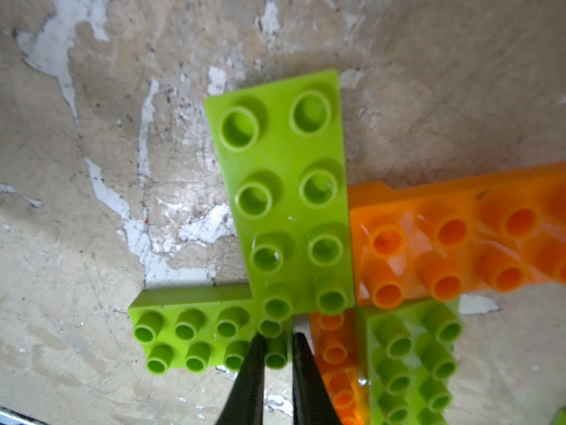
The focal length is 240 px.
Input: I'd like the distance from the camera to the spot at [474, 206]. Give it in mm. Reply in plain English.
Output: The spot at [474, 206] sits 64 millimetres from the camera.
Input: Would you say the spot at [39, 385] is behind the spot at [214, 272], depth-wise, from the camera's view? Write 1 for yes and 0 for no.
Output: 1
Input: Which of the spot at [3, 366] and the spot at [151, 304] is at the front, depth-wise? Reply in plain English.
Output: The spot at [3, 366] and the spot at [151, 304] differ in depth, and the closer of them is the spot at [151, 304].
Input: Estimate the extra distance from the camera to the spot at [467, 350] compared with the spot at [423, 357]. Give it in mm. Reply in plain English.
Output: Behind the spot at [423, 357], at a greater camera distance, sits the spot at [467, 350], by 27 millimetres.
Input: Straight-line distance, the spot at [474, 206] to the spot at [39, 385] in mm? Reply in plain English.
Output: Taking depth into account, the spot at [474, 206] and the spot at [39, 385] are 208 millimetres apart.
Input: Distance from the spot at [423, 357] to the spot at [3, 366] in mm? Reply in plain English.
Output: A straight line from the spot at [3, 366] to the spot at [423, 357] would be 196 millimetres long.
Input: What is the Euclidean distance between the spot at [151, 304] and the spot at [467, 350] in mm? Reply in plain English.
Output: Straight-line distance, the spot at [151, 304] to the spot at [467, 350]: 136 millimetres.
